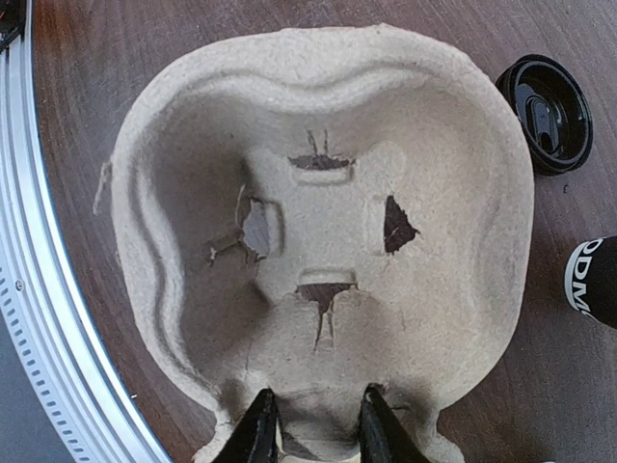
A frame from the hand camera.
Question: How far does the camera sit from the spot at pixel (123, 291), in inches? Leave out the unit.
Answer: 8.8

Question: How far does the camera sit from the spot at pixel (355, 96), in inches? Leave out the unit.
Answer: 2.6

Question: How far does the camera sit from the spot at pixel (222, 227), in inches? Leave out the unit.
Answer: 4.0

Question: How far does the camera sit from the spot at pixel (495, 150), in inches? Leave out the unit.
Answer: 2.6

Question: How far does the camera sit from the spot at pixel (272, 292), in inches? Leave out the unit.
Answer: 4.7

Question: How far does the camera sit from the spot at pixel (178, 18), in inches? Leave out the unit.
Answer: 9.0

